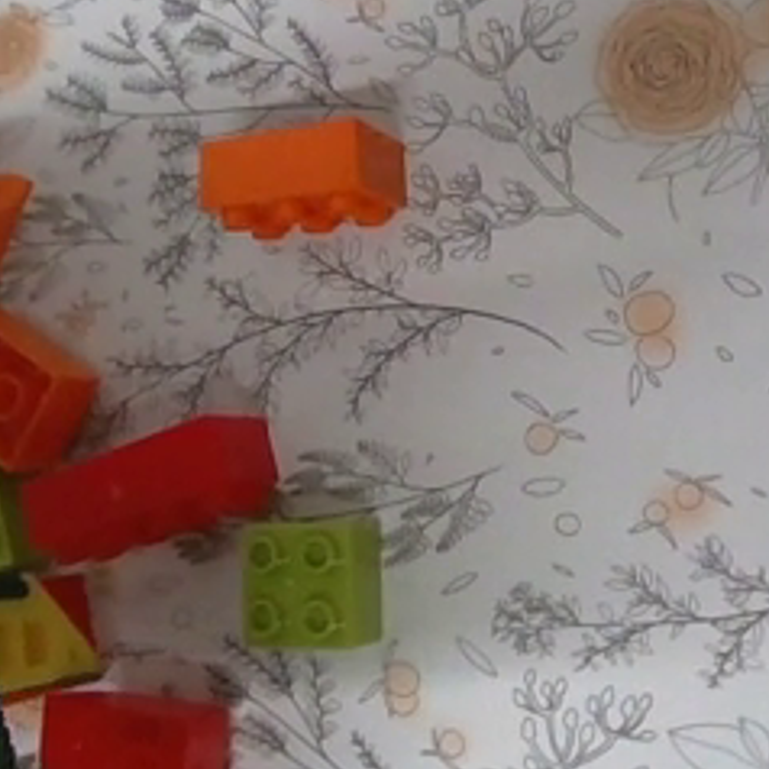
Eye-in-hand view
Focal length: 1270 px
**If you nudge a selection box from the red lego at (159, 489) to the green brick at (311, 573) on this image using arrow keys, do you press left or right?
(1) left (2) right**
(2) right

**To carry something from the green brick at (311, 573) over to the red lego at (159, 489), which direction in the camera image does the arm travel, right or left?
(1) left (2) right**
(1) left

